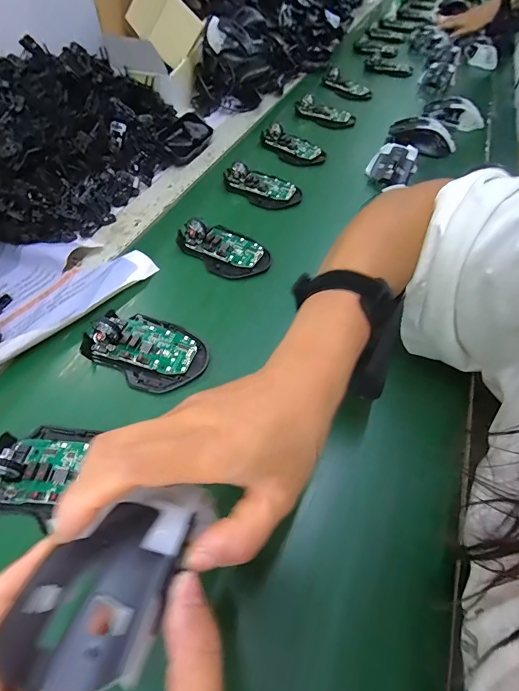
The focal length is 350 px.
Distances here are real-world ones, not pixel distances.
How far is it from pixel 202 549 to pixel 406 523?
0.210 meters

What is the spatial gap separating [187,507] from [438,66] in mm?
1117

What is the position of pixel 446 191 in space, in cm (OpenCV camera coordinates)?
(14.3, -11.8, 27.0)

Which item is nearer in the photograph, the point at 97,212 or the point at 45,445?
the point at 45,445

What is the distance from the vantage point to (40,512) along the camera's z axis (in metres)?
0.251

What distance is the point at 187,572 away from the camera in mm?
152

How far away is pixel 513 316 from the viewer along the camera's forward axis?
23.5 centimetres

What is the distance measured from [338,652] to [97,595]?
0.200 metres

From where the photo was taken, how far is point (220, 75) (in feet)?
2.205

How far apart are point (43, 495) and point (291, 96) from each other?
78.9 centimetres

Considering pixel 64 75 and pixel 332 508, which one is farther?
pixel 64 75

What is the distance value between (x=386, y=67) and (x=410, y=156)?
0.538 metres

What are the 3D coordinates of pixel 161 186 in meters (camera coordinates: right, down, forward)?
(-0.141, -0.228, 0.503)

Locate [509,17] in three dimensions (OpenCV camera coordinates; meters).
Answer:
(0.720, -0.947, 1.013)

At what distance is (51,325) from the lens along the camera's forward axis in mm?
339

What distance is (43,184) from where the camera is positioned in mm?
432

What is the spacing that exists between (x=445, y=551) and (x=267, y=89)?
33.44 inches

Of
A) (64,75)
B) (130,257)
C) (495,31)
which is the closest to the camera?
(130,257)

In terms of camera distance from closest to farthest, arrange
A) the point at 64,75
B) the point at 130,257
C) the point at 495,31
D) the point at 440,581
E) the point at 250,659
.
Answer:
the point at 250,659
the point at 440,581
the point at 130,257
the point at 64,75
the point at 495,31

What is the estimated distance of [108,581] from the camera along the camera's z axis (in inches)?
5.18

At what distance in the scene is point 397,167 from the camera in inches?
21.00

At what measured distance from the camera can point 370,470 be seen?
313mm

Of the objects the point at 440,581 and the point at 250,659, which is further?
the point at 440,581
